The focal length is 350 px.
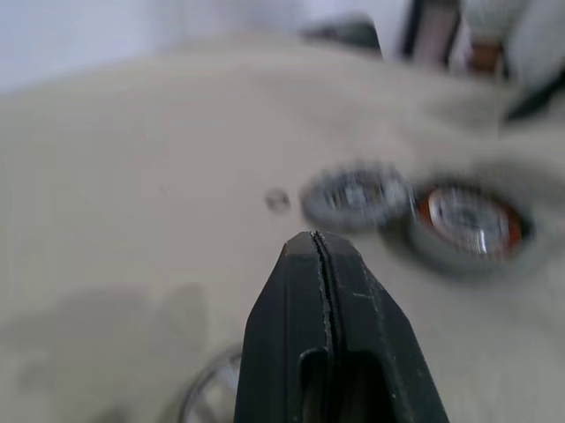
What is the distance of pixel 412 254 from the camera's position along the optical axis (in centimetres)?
26.3

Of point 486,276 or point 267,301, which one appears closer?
point 267,301

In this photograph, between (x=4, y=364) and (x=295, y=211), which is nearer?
(x=4, y=364)

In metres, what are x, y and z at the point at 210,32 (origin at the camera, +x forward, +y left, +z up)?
(0.807, 0.169, 0.426)

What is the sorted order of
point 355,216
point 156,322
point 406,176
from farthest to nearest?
point 406,176, point 355,216, point 156,322

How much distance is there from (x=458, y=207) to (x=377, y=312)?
238 millimetres

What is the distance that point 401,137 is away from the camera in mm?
412

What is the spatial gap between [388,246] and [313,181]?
87 millimetres

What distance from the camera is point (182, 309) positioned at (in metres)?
0.222

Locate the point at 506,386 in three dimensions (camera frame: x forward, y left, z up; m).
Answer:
(0.189, -0.124, -0.096)

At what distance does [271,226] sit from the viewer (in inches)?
11.20

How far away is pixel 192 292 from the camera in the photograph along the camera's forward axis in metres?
0.233

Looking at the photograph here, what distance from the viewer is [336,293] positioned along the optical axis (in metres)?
0.067

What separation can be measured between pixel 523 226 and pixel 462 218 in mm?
45

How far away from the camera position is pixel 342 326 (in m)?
0.061

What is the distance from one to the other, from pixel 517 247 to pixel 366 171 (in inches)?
5.26

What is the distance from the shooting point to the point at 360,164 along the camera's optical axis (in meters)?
0.358

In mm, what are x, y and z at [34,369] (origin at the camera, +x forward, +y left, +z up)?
(192, 139, -88)

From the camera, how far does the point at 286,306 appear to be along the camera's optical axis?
66mm

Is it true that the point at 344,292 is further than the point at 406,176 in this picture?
No

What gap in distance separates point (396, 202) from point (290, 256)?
21.6 cm

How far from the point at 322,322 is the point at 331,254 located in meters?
0.019

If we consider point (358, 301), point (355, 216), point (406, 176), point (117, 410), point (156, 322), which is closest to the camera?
point (358, 301)
